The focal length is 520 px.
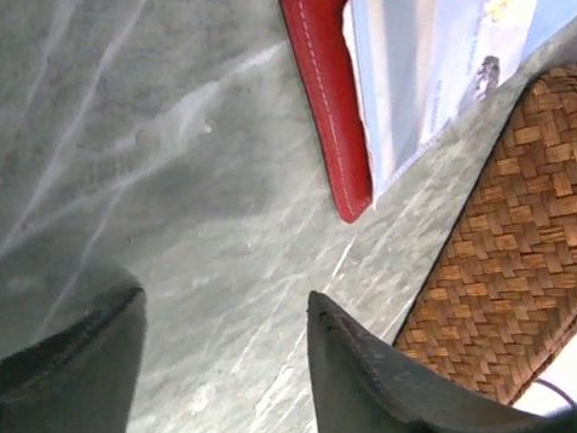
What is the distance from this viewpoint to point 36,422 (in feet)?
0.23

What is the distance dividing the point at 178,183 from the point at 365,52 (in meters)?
0.06

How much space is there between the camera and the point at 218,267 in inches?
6.65

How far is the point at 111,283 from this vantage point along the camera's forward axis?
0.447 ft

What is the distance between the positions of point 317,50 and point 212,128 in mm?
33

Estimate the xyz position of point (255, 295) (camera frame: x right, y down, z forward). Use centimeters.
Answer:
(-1.3, 3.0, 19.7)

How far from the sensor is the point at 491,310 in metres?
0.31

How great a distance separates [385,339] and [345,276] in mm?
132

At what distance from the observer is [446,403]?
0.243 ft

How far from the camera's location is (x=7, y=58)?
87mm

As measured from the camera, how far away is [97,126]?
108 mm

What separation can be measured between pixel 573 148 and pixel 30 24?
253mm

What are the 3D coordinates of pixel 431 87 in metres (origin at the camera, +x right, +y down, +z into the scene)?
(0.047, -0.043, 0.181)

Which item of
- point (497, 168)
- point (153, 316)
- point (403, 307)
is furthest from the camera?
point (403, 307)

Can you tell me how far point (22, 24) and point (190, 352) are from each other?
130 mm

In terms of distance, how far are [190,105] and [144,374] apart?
0.10 meters

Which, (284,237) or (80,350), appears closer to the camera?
(80,350)

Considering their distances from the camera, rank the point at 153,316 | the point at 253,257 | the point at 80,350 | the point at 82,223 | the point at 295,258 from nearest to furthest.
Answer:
the point at 80,350 → the point at 82,223 → the point at 153,316 → the point at 253,257 → the point at 295,258

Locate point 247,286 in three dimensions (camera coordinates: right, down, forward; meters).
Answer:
(-0.015, 0.025, 0.188)

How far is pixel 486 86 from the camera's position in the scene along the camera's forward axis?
8.30 inches

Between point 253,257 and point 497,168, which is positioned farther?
point 497,168

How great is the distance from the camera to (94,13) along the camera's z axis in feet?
0.31

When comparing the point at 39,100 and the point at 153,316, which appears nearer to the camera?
the point at 39,100
